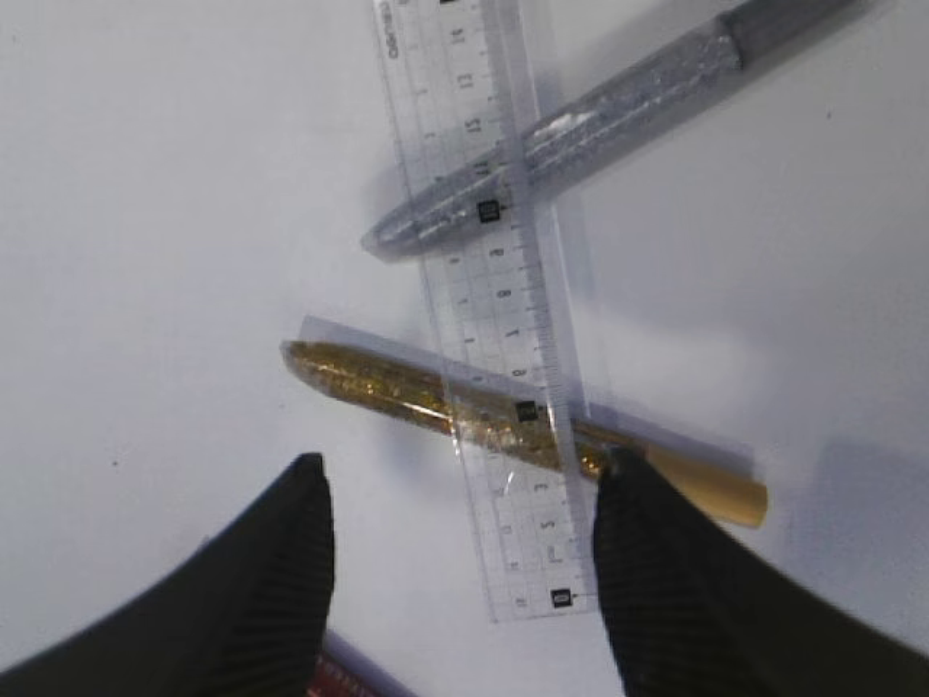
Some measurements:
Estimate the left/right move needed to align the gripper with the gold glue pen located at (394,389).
Left 1.6 centimetres.
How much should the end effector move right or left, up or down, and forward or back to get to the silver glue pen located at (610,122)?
Right 3.7 centimetres, up 4.6 centimetres, forward 7.2 centimetres.
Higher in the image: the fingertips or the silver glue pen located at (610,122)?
The silver glue pen located at (610,122).
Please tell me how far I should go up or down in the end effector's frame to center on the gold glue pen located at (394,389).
Down 2.0 centimetres.
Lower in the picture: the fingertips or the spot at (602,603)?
The spot at (602,603).
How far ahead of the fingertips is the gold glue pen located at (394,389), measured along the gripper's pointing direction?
6.3 centimetres.
